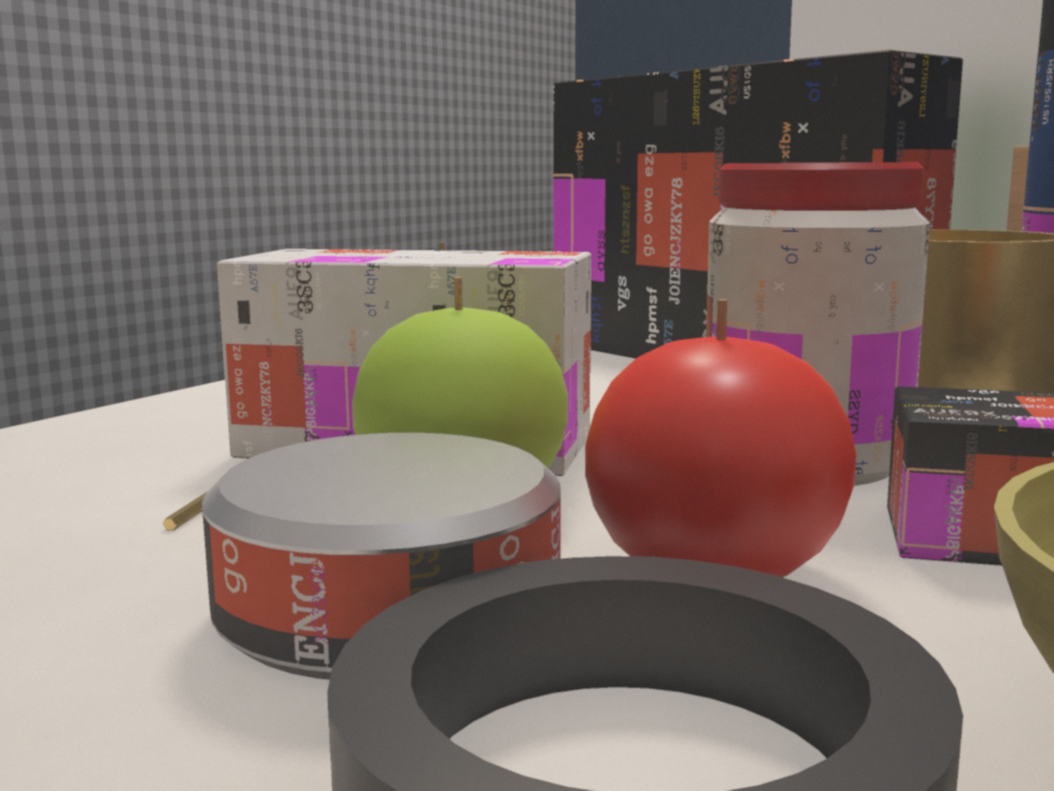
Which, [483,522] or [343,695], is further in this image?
[483,522]

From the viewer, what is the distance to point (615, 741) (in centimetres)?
20.1

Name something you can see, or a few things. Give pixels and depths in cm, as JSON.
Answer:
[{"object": "jar", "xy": [828, 279], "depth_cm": 33.7}]

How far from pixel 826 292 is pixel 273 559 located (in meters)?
0.201

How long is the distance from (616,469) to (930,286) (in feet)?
0.683

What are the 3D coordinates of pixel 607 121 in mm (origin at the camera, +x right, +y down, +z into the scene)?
(45, -152, 587)

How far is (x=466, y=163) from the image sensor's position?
1003 millimetres

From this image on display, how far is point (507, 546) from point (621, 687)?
38mm

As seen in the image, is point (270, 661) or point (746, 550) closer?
point (270, 661)

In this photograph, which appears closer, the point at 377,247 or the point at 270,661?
the point at 270,661

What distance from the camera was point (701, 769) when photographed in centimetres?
19.2

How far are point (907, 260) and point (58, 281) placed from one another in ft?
1.721

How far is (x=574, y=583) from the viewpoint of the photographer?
21.6cm

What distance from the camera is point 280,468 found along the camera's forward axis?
0.851 ft

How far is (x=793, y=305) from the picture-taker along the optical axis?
13.46 inches

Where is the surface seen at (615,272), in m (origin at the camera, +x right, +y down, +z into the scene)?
(0.050, -0.070, 0.599)

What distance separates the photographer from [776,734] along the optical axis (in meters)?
0.203

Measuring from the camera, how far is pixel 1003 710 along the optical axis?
0.693ft
